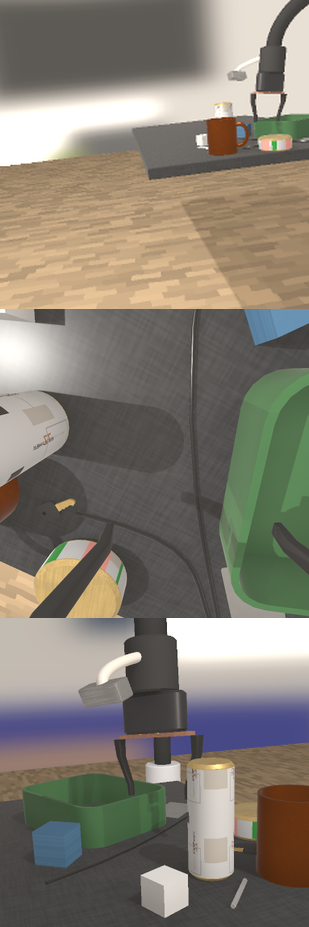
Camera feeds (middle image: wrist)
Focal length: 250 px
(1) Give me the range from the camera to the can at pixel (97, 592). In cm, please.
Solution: 22.4
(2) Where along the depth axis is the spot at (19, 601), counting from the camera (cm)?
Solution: 129.1
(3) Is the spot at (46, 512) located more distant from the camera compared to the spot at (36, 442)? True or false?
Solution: true
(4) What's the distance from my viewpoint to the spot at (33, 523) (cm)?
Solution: 24.9
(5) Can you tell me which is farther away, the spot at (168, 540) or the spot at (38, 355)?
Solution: spot at (168, 540)
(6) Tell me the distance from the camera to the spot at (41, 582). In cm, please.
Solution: 22.7
